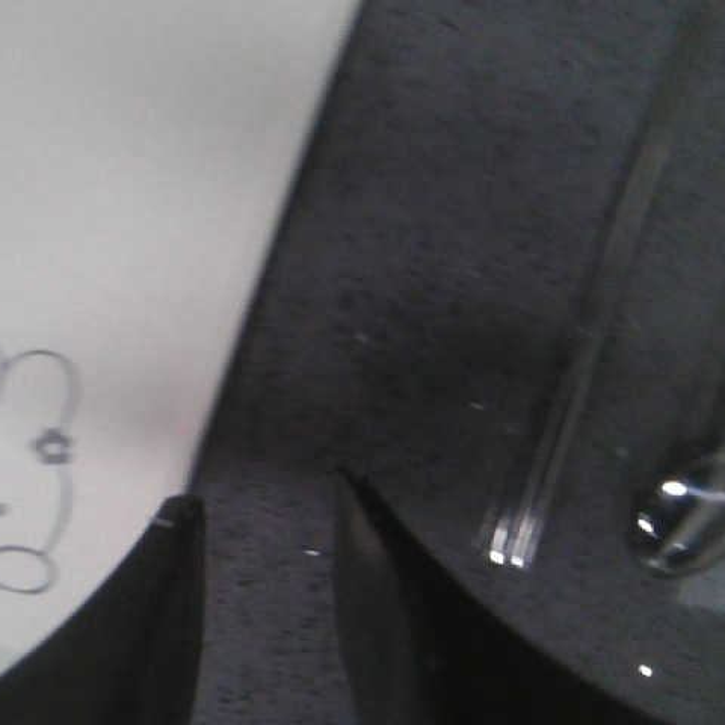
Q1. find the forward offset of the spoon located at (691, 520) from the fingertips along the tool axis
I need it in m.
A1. 0.118

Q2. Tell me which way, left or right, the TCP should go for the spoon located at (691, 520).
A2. right

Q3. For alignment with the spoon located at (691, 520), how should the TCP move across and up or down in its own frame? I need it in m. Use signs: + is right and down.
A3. (0.140, 0.073)

